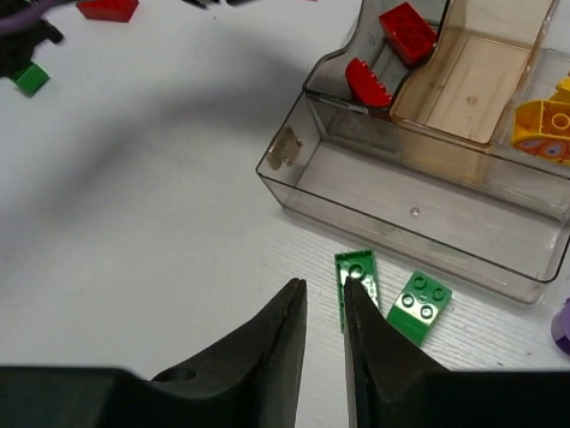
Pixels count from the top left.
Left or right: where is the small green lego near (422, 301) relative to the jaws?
Right
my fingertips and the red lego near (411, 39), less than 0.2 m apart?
No
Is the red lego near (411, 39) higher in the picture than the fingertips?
Yes
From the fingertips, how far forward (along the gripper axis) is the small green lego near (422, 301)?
10.3 cm
